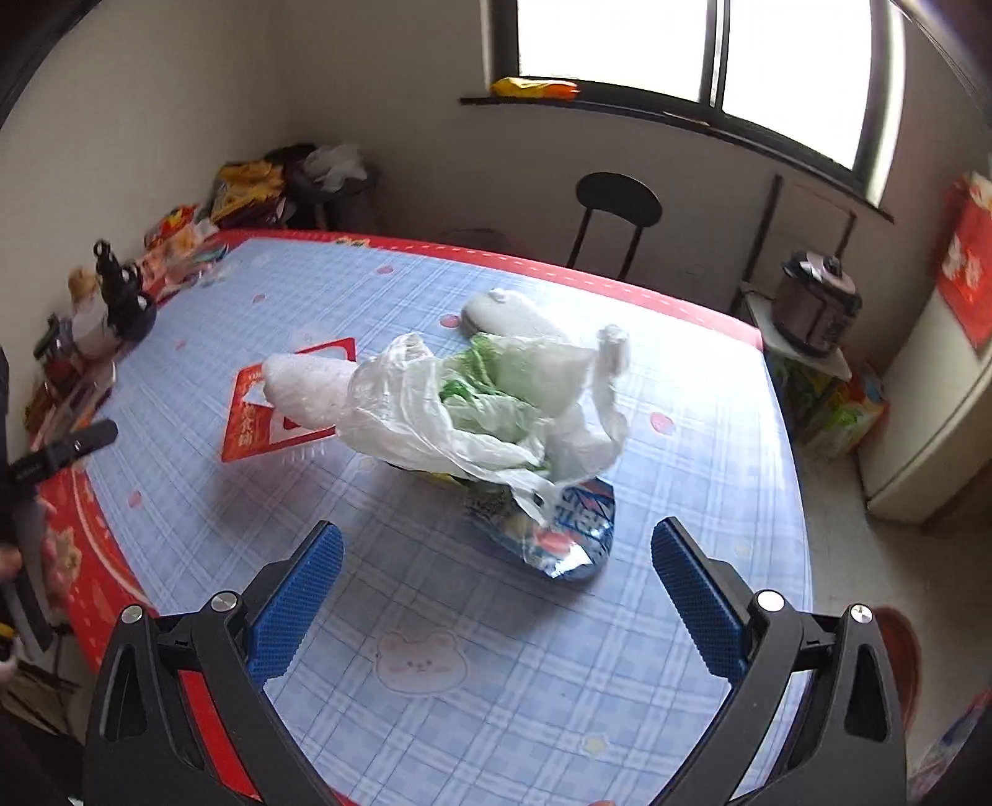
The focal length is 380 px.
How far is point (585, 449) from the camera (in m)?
0.261
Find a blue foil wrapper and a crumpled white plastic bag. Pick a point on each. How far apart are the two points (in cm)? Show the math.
Blue foil wrapper: pixel (577, 527), depth ≈ 26.4 cm
Crumpled white plastic bag: pixel (433, 409), depth ≈ 23.6 cm
Gap across the image ≈ 13.0 cm
Depth gap = 26.4 − 23.6 = 2.8 cm
Straight-line distance = √(gap across the image² + depth gap²) = √(13.0² + 2.8²) = 13.3 cm
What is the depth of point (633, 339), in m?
0.430
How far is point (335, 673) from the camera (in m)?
0.214
